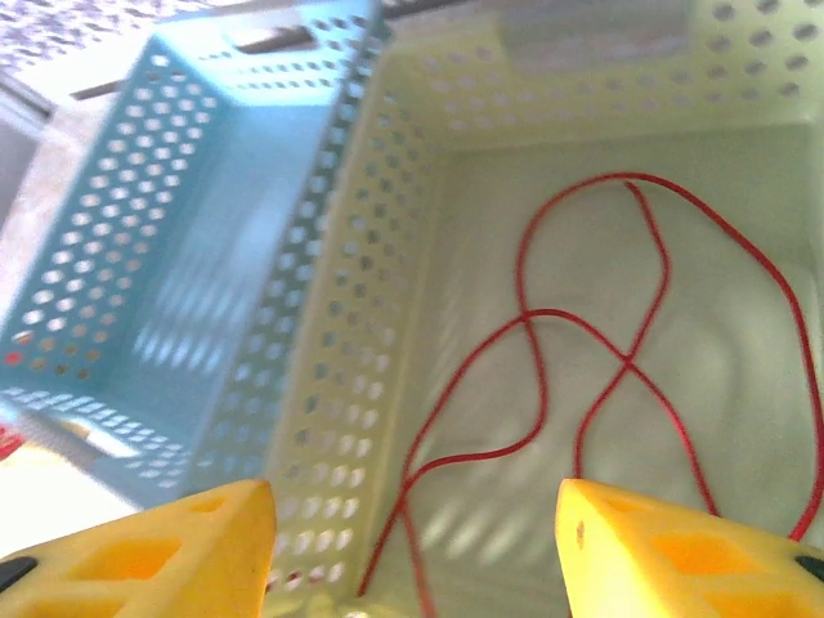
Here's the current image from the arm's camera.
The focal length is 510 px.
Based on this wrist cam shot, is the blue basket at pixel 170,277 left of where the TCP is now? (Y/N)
Y
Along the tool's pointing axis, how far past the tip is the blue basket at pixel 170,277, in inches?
Roughly 11.9 inches.
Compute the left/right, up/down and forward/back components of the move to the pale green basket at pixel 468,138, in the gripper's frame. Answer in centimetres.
3.4 centimetres right; 3.5 centimetres up; 25.2 centimetres forward.
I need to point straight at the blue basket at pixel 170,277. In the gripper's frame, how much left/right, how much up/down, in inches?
7.5 inches left; 2.9 inches down.
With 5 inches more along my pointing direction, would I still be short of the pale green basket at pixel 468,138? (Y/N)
Y
